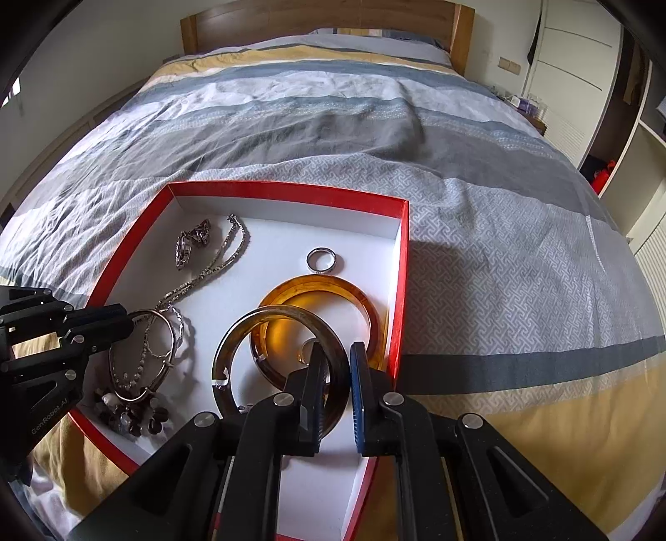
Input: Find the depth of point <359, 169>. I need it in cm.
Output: 21.7
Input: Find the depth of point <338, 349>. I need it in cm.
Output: 11.4
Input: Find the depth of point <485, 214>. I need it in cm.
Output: 20.2
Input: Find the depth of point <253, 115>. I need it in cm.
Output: 33.7
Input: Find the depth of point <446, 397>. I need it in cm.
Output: 12.5
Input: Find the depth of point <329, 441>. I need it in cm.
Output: 11.7
